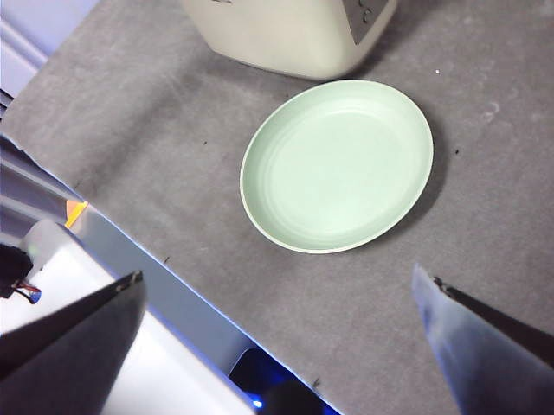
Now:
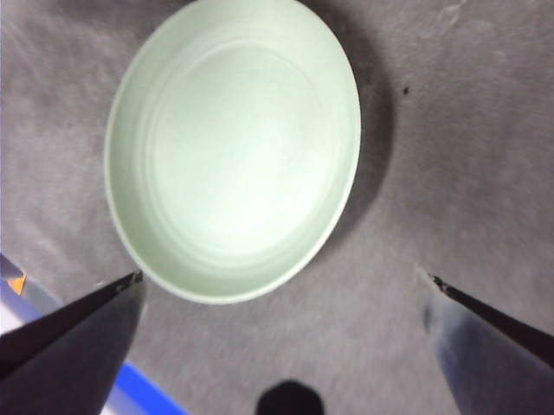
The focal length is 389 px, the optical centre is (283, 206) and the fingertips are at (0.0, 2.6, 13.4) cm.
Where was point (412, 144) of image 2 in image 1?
[457, 179]
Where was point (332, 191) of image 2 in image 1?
[405, 198]
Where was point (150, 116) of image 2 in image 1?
[277, 143]
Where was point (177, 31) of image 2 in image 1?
[310, 98]
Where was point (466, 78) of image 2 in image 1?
[494, 149]
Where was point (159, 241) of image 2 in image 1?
[268, 218]
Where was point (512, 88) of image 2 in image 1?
[520, 158]
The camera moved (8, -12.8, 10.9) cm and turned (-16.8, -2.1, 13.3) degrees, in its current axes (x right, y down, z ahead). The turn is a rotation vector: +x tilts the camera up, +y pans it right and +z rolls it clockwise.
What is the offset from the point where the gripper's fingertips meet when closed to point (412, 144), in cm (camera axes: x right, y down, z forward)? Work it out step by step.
Match in image 1: (457, 179)
Lens distortion: small
With the camera's turn undone = (457, 179) rotated by (16.8, 2.1, -13.3) degrees = (464, 11)
Shift in y = 11 − 144 = -133 px
Pixels from centre = 11 − 206 = -195 px
Depth = (focal length × move down − pixels from centre × move ahead) / shift = (389 × (-12.8) − (-195) × 10.9) / (-133) = (-4979.2 − (-2125.5)) / (-133) = -2853.7 / (-133) = 21.5 cm
Right of the camera = (x − centre x) × depth / focal length = (412 − 283) × 21.5 / 389 = 7.1 cm
Down from the camera = (y − centre y) × depth / focal length = (144 − 206) × 21.5 / 389 = -3.4 cm
From the fingertips = (right, down, depth) − fingertips = (7.1, -3.4, 21.5) − (0.0, 2.6, 13.4) = (7.1, -6.0, 8.1) cm
Is that point where the fingertips would close? no
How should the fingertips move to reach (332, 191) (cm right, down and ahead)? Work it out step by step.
Match in image 1: (405, 198)
Lens distortion: small
With the camera's turn undone = (405, 198) rotated by (16.8, 2.1, -13.3) degrees = (410, 47)
Shift in y = 47 − 191 = -144 px
Pixels from centre = 47 − 206 = -159 px
Depth = (focal length × move down − pixels from centre × move ahead) / shift = (389 × (-12.8) − (-159) × 10.9) / (-144) = (-4979.2 − (-1733.1)) / (-144) = -3246.1 / (-144) = 22.5 cm
Right of the camera = (x − centre x) × depth / focal length = (332 − 283) × 22.5 / 389 = 2.8 cm
Down from the camera = (y − centre y) × depth / focal length = (191 − 206) × 22.5 / 389 = -0.9 cm
From the fingertips = (right, down, depth) − fingertips = (2.8, -0.9, 22.5) − (0.0, 2.6, 13.4) = (2.8, -3.5, 9.1) cm
Is that point where the fingertips would close? no
